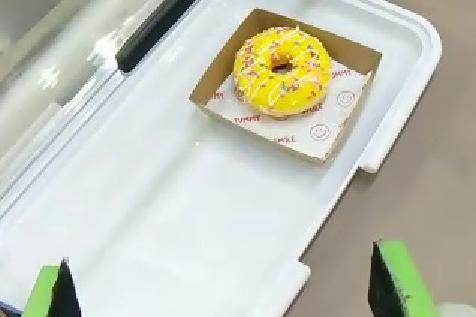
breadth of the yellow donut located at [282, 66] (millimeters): 92
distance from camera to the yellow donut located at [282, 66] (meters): 0.517
